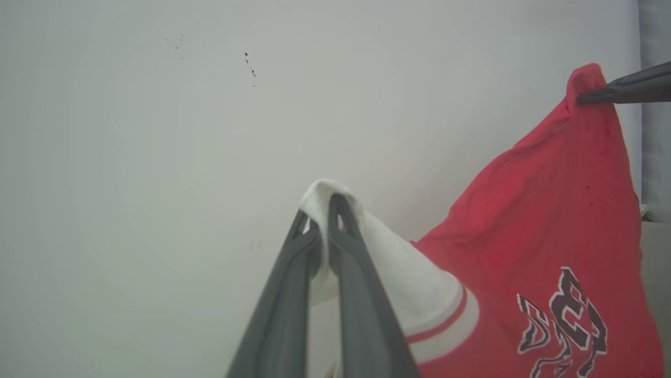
Looking through the camera, pixel (539, 46) is about 0.530 m away.
distance from the pale wall at (131, 157) to pixel (445, 29) is roughly 0.577 m
In this image, the depth of pixel (141, 230) is roughly 0.368 m.
The estimated depth of the pale wall at (131, 157) from the camera is 0.357 m.
The estimated distance from pixel (148, 28) to pixel (539, 46) is 0.740 m.
From the viewpoint of this photo, pixel (529, 76) is 0.539 m away.
Pixel (251, 122) appears at a camera distance of 0.390 m.
